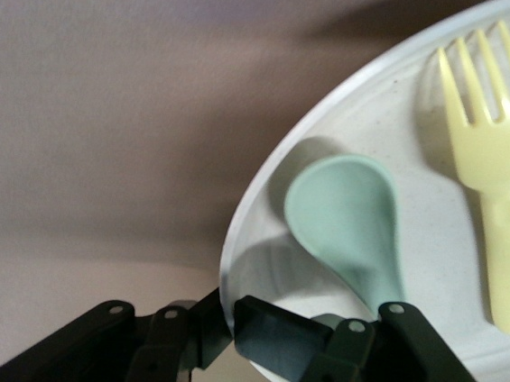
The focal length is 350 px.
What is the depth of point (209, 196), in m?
0.155
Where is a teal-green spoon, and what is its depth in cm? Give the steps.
Position in the image: (350, 220)
Edges: (325, 264), (394, 192)
Size in pixels = √((394 - 325)² + (264 - 192)²) = 100 px
Actual size ≈ 3.9 cm
Distance from the camera = focal length × actual size / size in pixels = 350 × 3.9 / 100 = 13.7 cm
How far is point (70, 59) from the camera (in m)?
0.126
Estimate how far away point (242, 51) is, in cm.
12.1
